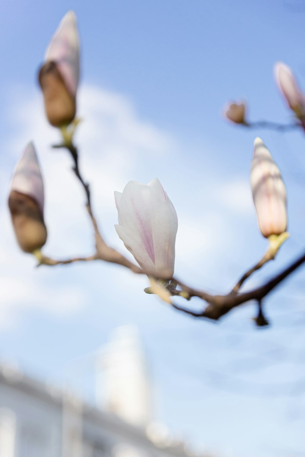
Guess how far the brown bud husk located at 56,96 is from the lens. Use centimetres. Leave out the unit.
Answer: 47.7
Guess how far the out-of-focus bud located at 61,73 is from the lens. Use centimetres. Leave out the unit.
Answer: 47.6
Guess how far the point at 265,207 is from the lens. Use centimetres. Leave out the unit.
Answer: 48.8
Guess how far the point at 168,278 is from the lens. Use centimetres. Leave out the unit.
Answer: 45.3
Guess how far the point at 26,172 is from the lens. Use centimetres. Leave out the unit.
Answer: 49.8
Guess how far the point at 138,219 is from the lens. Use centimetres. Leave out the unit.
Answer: 45.2
